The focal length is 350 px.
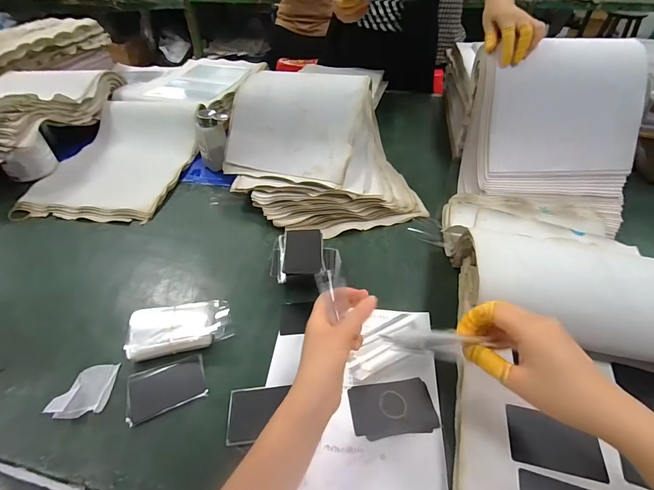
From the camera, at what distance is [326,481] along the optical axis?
36.1cm

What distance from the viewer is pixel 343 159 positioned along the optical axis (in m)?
0.682

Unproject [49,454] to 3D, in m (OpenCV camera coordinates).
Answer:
(-0.303, 0.228, 0.390)

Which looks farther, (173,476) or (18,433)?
(18,433)

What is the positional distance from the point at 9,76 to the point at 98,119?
0.315 metres

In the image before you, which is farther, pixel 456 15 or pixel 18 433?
pixel 456 15

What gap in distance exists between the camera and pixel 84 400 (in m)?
0.426

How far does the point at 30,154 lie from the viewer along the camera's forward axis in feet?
2.484

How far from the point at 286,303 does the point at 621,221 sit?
0.598 metres

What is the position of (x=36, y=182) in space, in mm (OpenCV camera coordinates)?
(-626, -136, 753)

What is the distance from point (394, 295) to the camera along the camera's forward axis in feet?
1.759

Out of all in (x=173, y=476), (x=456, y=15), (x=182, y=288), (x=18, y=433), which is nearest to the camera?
(x=173, y=476)

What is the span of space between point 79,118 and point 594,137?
109.8cm

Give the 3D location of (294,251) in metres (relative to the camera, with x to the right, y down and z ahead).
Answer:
(-0.049, 0.009, 0.519)

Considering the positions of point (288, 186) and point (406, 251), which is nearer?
point (406, 251)

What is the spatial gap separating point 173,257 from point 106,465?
11.60 inches

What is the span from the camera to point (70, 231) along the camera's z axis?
653mm

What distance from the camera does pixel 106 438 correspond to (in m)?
0.401

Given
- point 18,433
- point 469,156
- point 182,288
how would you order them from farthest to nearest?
point 469,156, point 182,288, point 18,433

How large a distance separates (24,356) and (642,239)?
0.982 meters

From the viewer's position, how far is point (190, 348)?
46.4 cm

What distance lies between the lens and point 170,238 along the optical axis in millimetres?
618

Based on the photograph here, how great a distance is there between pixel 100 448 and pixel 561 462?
480 mm
